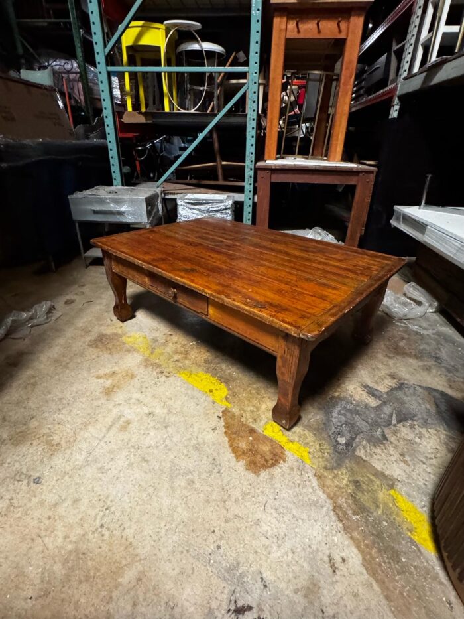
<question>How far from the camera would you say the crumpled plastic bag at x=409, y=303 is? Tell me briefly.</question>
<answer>Close to 2.10 m.</answer>
